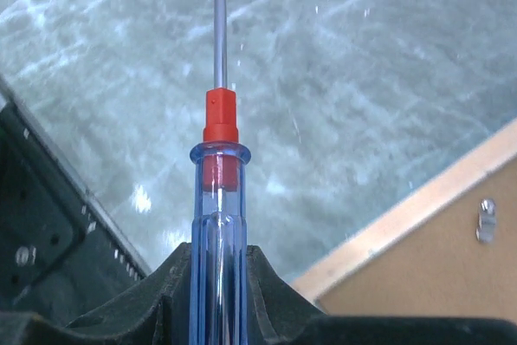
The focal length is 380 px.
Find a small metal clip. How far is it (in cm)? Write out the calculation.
Pixel: (483, 218)
Endpoints: (484, 243), (490, 198)
Size in pixels = √((490 − 484)² + (243 − 198)²) = 45 px
Actual size ≈ 2.4 cm
Depth = focal length × actual size ÷ size in pixels = 380 × 2.4 ÷ 45 = 20.3 cm
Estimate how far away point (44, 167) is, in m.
0.257
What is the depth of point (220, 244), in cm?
13.2
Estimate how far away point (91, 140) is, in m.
0.257
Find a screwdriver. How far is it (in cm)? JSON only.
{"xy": [220, 173], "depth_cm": 14.0}
